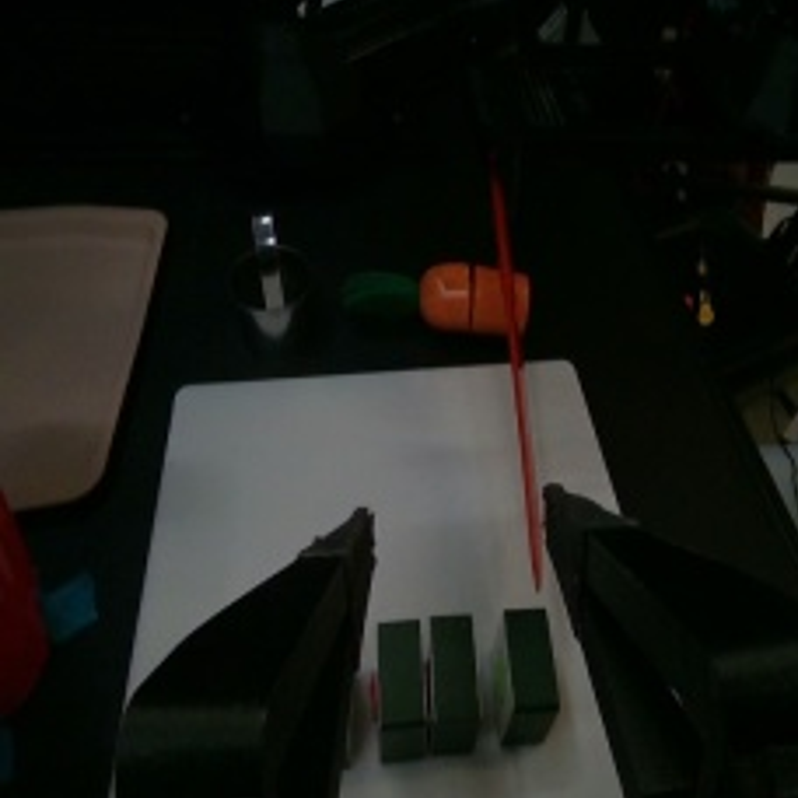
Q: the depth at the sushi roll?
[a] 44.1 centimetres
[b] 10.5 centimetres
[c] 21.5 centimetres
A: [c]
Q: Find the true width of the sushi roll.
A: 1.7 centimetres
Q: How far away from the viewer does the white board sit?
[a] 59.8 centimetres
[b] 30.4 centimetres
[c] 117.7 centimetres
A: [b]
